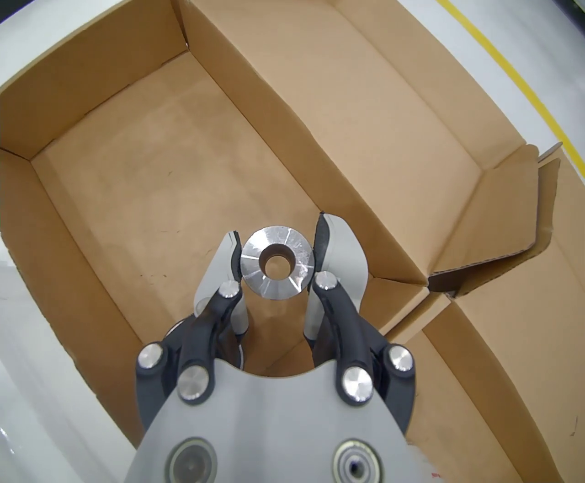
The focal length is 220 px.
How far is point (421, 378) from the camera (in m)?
0.19
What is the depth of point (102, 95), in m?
0.20
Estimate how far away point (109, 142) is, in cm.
20.8
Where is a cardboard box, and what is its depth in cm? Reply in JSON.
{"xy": [510, 339], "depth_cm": 14.2}
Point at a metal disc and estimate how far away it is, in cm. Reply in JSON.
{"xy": [268, 242], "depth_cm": 11.4}
